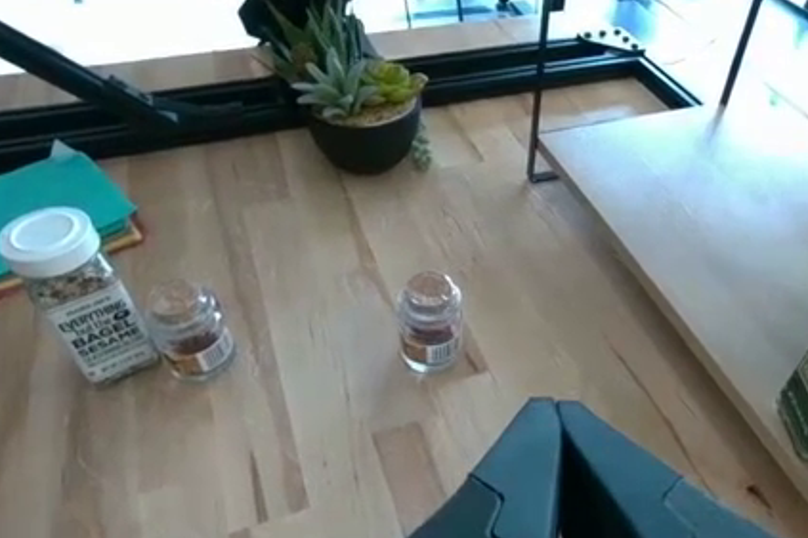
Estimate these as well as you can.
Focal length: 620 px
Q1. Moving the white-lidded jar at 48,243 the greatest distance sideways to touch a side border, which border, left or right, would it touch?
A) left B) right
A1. B

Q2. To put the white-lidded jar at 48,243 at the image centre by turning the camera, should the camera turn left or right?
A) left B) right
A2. A

